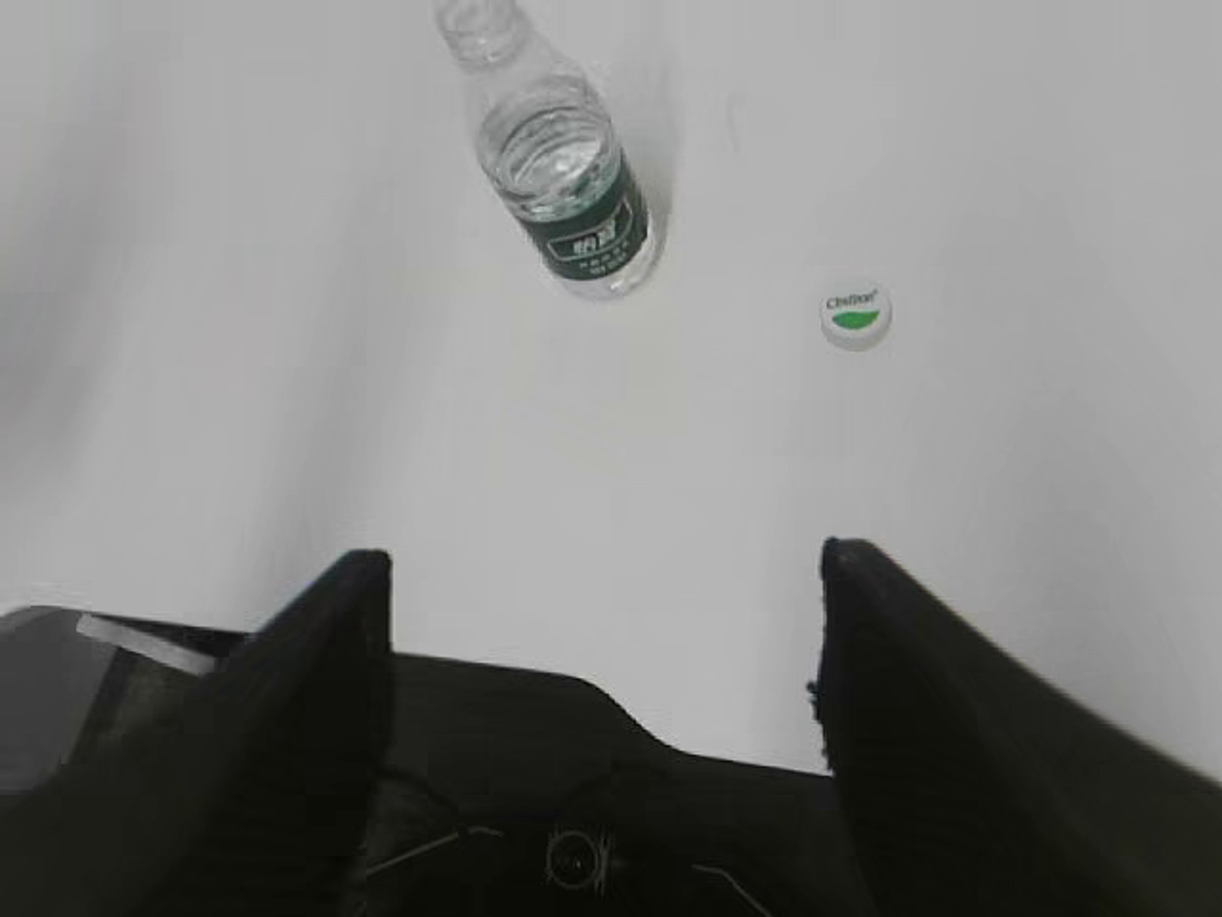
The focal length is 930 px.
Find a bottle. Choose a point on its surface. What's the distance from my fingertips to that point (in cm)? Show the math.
Where the fingertips would meet: at (606, 619), depth ≈ 12.1 cm
Bottle: at (548, 151), depth ≈ 38.5 cm
Forward = object depth - fingertip depth = 38.5 - 12.1 = 26.4 cm
Right of the fingertips ≈ -2.6 cm
Down from the fingertips ≈ -13.6 cm
Straight-line distance = √(forward² + right² + down²) = √(26.4² + (-2.6)² + (-13.6)²) = 29.8 cm
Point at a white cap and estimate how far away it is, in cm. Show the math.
Pixel: (854, 304)
Edge pixels: (820, 314), (890, 314)
Apparent span = 890 - 820 = 70 px
Physical span ≈ 3.1 cm
Distance = focal length × physical span / apparent span = 930 × 3.1 / 70 = 41.2 cm
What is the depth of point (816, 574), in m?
0.40
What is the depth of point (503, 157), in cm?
38.4
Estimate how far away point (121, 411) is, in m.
0.53
